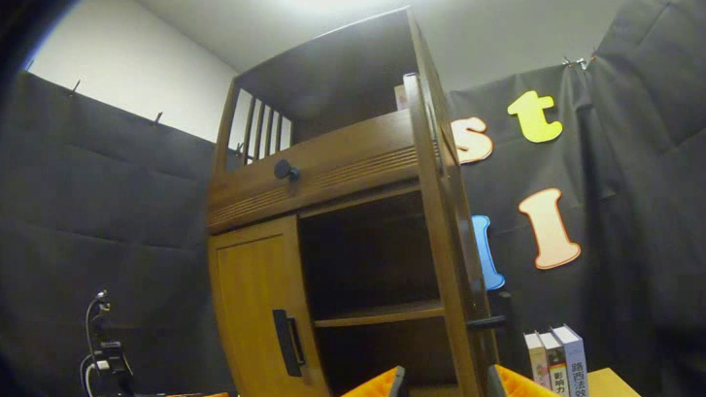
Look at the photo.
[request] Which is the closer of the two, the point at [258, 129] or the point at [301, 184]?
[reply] the point at [301, 184]
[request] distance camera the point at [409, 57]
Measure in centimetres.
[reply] 86.0 cm
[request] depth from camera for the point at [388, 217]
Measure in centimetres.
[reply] 64.8 cm
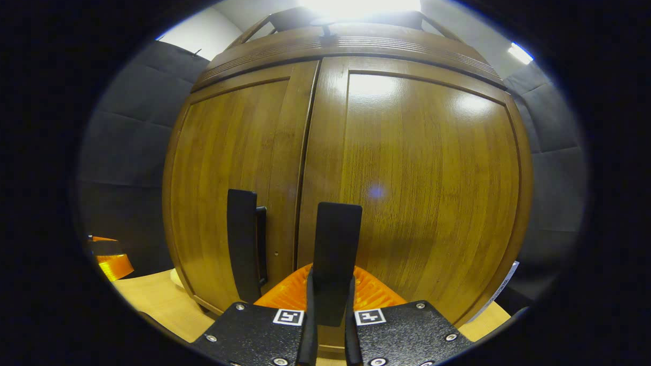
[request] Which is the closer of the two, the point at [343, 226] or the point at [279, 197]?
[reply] the point at [343, 226]
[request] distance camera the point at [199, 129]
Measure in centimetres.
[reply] 19.0 cm
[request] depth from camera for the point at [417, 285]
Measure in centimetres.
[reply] 12.4 cm
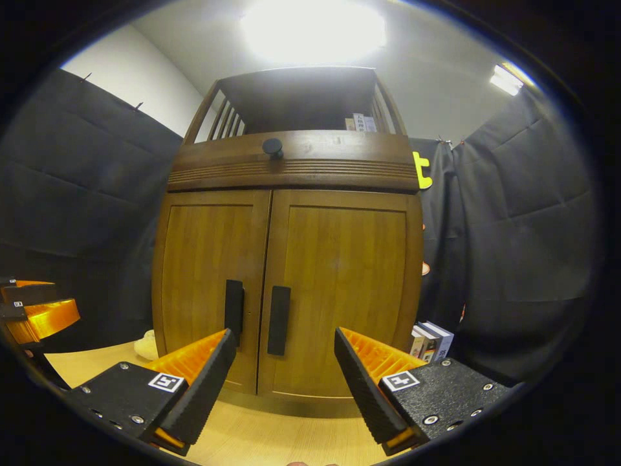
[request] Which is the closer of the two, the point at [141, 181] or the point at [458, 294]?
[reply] the point at [458, 294]
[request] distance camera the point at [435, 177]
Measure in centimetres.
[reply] 98.0 cm
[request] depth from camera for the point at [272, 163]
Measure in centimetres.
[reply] 39.4 cm
